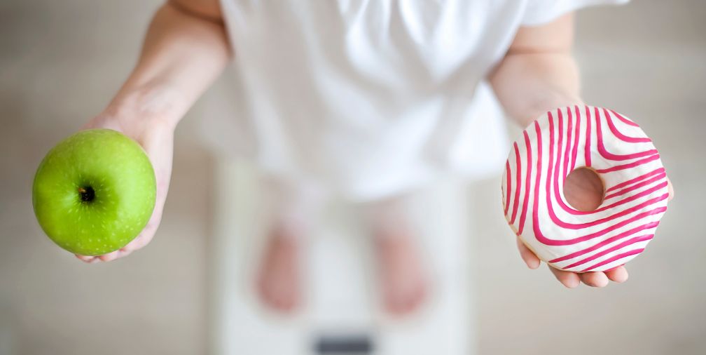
* **width of the green apple at pixel <94, 191> in scene (cm):** 7.6
* **the green apple at pixel <94, 191> range from camera (cm):** 52.3
